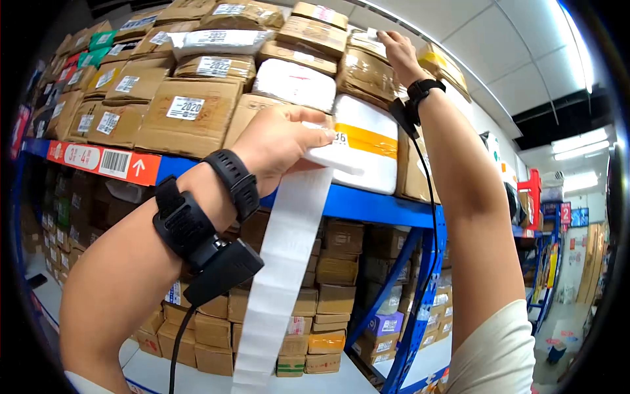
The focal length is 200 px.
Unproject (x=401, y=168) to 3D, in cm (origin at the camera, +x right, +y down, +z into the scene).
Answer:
(16.1, -4.9, 34.9)

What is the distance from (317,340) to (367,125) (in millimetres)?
554

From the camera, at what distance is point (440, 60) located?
43.0 centimetres

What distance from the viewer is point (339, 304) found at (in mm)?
491

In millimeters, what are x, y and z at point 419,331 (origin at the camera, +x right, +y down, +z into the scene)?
(244, 317, 344)

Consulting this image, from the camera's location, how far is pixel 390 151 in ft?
1.159

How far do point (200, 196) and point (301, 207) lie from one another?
0.138 m

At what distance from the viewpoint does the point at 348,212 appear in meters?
0.335

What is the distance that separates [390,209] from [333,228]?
0.212 metres

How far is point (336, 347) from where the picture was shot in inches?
18.15

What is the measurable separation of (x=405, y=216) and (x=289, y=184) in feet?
0.756

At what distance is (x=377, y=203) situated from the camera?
1.137 ft

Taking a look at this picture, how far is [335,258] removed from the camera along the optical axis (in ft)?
1.704

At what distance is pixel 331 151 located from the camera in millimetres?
320

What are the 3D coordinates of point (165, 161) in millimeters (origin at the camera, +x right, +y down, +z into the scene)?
(-226, -51, 241)

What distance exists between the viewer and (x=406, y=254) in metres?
0.475

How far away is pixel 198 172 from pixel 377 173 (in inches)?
11.20
